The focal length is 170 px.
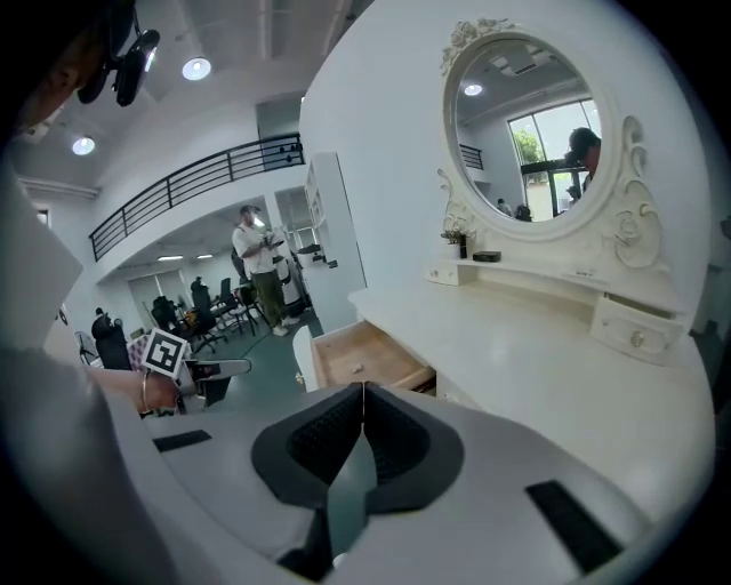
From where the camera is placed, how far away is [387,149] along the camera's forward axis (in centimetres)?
76.4

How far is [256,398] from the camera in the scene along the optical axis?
1.181m

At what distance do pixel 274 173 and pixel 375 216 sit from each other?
10.796ft

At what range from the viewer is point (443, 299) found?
0.467 m

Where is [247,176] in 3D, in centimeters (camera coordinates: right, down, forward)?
(-246.7, -249.1, 272.2)

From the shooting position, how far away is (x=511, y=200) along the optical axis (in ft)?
1.224

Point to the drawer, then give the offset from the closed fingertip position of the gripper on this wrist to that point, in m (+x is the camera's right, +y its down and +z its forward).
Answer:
(363, 357), offset (0.001, 0.141, 0.417)

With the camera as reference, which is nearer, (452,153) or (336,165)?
(452,153)

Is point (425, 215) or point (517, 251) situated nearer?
point (517, 251)

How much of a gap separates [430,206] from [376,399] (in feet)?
2.552

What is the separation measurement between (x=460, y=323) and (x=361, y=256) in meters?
1.471

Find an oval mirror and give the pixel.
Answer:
(537, 137)

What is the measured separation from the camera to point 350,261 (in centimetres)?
172.1

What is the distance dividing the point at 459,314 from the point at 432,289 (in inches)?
7.72

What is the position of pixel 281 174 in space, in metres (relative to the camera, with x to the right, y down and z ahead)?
(-1.763, -2.554, 2.941)

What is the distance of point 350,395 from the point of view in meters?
0.090

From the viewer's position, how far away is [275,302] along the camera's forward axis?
2173 mm

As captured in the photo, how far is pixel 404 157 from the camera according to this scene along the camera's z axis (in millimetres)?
678

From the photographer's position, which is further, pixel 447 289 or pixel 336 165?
pixel 336 165
